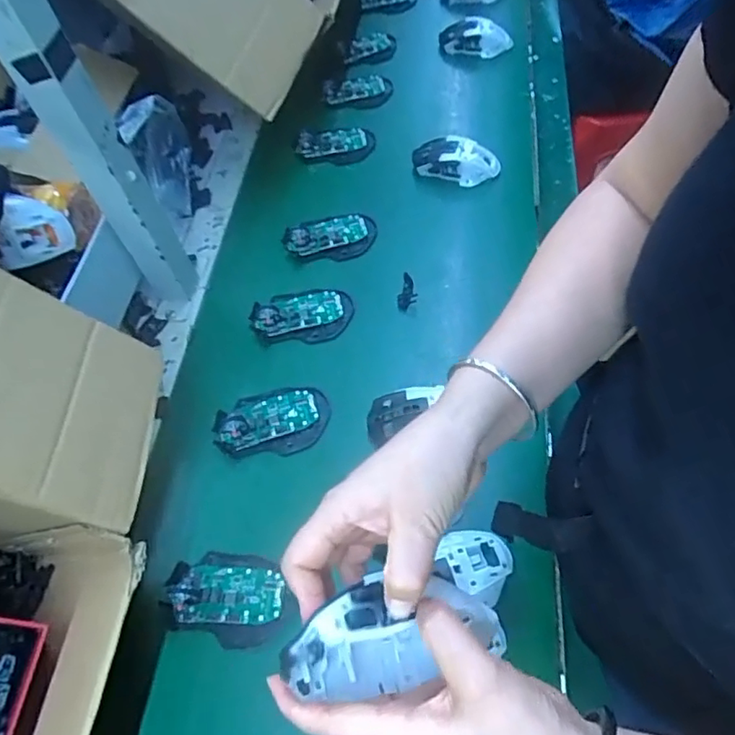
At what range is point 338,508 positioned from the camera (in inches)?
11.96

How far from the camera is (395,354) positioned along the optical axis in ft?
2.07

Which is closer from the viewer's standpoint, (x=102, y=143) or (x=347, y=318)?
(x=102, y=143)

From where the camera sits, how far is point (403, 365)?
0.62 m

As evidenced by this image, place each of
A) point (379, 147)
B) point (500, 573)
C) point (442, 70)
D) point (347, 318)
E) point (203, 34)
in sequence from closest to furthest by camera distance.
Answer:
1. point (500, 573)
2. point (347, 318)
3. point (379, 147)
4. point (442, 70)
5. point (203, 34)

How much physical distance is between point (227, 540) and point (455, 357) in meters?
0.29

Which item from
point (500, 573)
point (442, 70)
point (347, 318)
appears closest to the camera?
point (500, 573)

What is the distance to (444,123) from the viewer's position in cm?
84.4

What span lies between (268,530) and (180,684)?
13.9cm

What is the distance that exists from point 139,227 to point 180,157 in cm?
18.8

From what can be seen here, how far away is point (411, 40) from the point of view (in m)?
0.93

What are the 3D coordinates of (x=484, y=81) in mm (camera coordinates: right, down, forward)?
(186, -451, 890)

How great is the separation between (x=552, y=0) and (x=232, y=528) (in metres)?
1.01

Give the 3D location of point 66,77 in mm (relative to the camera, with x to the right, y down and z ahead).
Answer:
(-240, -233, 474)

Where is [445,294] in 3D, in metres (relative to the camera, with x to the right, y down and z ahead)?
(0.095, -0.087, 0.680)

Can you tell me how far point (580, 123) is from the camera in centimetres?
120.6

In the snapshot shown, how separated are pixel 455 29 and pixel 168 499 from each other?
82.6cm

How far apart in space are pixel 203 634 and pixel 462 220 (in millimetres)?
548

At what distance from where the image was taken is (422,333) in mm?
649

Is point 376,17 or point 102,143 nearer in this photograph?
point 102,143

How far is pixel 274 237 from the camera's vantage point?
72.2 cm

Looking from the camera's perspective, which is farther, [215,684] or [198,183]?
[198,183]

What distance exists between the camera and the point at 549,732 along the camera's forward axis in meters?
0.24
